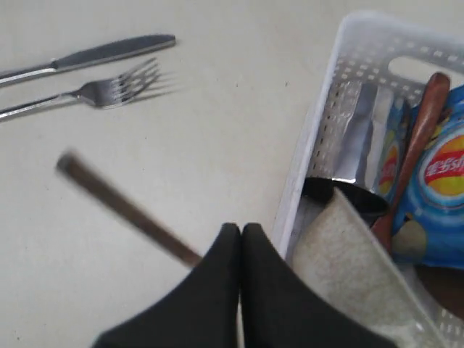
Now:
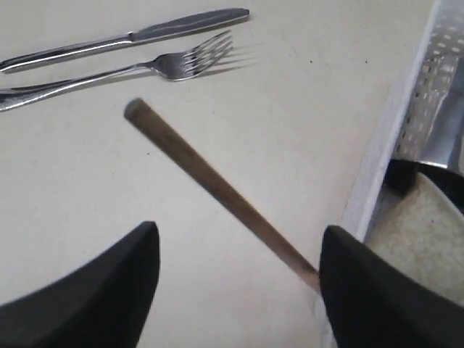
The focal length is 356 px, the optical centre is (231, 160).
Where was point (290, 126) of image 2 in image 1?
[220, 148]
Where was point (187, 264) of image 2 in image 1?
[126, 294]
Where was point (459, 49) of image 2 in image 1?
[362, 73]
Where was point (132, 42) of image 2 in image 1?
[56, 70]
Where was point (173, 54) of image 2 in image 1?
[100, 81]
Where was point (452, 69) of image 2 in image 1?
[356, 93]
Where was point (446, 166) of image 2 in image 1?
[353, 182]
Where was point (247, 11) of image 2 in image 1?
[173, 37]
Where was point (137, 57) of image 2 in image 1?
[62, 86]
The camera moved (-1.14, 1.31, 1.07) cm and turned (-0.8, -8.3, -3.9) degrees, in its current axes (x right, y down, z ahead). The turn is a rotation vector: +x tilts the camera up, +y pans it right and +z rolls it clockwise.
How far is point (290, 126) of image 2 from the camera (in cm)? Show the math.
Same point in image 1: (220, 148)
Lens distortion: small
With the camera's turn undone = (220, 148) rotated by (0.8, 8.3, 3.9) degrees = (273, 144)
Shift in y = 144 - 126 = 18 px
Pixels from centre = 144 - 160 = -16 px
Depth = (focal length × move down - pixels from centre × move ahead) / shift = (356 × 1.31 - (-16) × 1.07) / 18 = (466.36 - (-17.12)) / 18 = 483.48 / 18 = 26.9 cm
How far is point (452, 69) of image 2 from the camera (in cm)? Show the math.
Same point in image 1: (356, 93)
Lens distortion: small
With the camera's turn undone = (356, 93) rotated by (0.8, 8.3, 3.9) degrees = (423, 94)
Shift in x = 423 - 452 = -29 px
Pixels from centre = 423 - 231 = 192 px
Depth = (focal length × move right - pixels from centre × move ahead) / shift = (356 × (-1.14) - 192 × 1.07) / (-29) = (-405.84 - 205.44) / (-29) = -611.28 / (-29) = 21.1 cm
